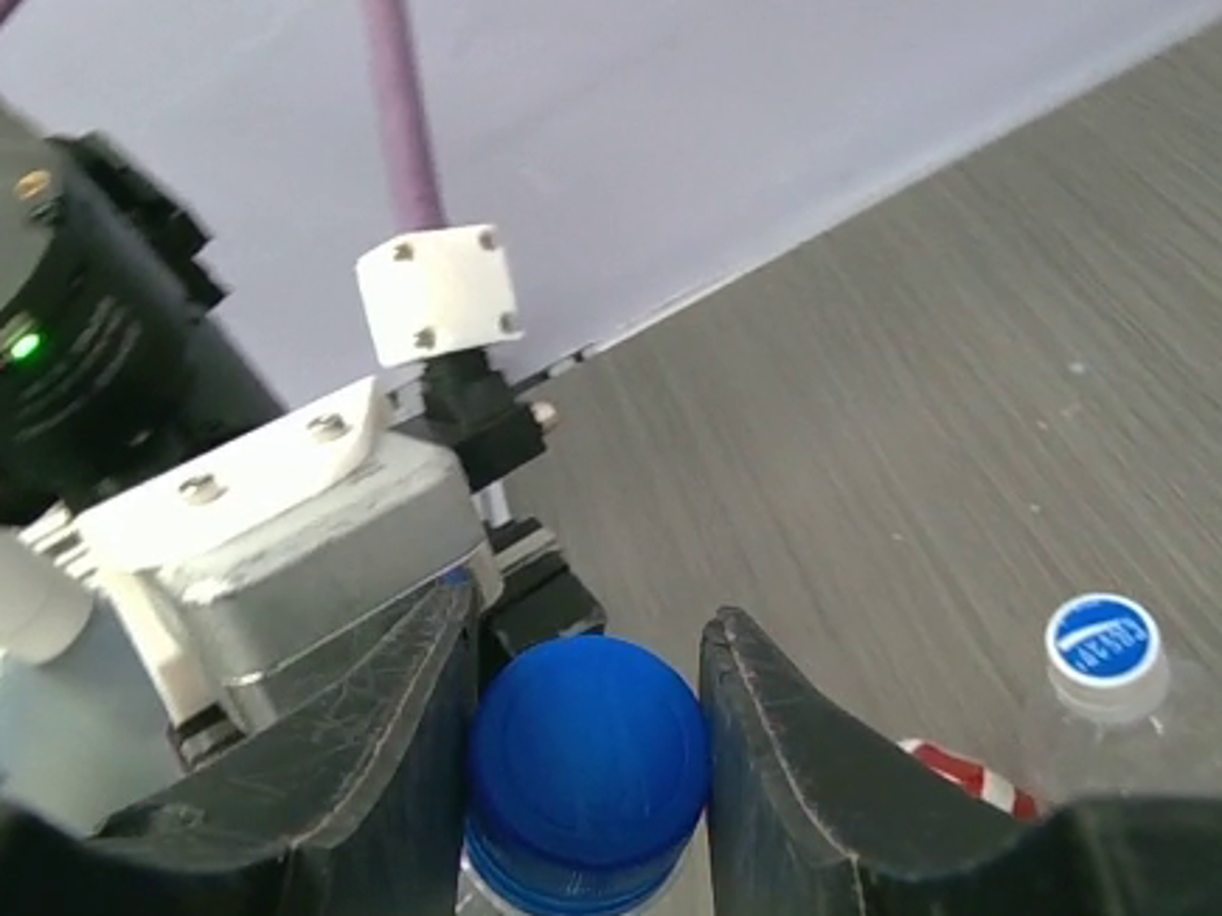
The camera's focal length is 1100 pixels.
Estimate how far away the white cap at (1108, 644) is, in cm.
30.6
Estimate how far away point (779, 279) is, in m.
0.770
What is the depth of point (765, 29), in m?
0.744
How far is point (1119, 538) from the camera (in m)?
0.546
